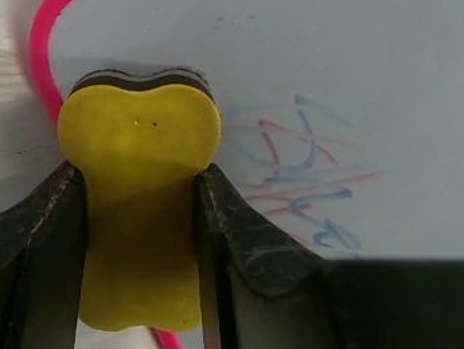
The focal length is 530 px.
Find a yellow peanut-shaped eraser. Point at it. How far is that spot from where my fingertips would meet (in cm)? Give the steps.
Where the fingertips would meet: pixel (142, 174), depth ≈ 14.9 cm
Yellow peanut-shaped eraser: pixel (141, 139), depth ≈ 12.8 cm
Forward = object depth - fingertip depth = 12.8 - 14.9 = -2.1 cm
Right of the fingertips ≈ 0.0 cm
Down from the fingertips ≈ -1.1 cm
Distance = √(forward² + right² + down²) = √((-2.1)² + 0.0² + (-1.1)²) = 2.4 cm
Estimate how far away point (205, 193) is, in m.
0.12
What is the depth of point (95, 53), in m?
0.14
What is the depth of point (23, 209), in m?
0.11
